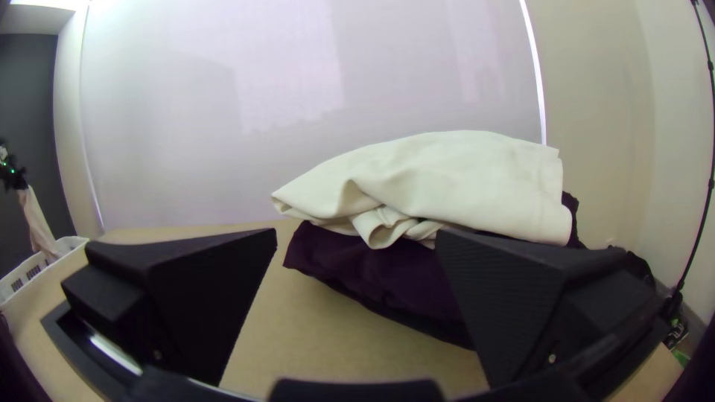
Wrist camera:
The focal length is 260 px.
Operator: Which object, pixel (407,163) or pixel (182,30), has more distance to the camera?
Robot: Pixel (182,30).
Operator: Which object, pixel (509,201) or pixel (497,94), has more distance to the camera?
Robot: Pixel (497,94).
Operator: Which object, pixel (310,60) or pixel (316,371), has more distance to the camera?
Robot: Pixel (310,60).
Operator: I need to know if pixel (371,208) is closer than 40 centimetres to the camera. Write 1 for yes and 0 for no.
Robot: 1
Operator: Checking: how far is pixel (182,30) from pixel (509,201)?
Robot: 91.2 centimetres.
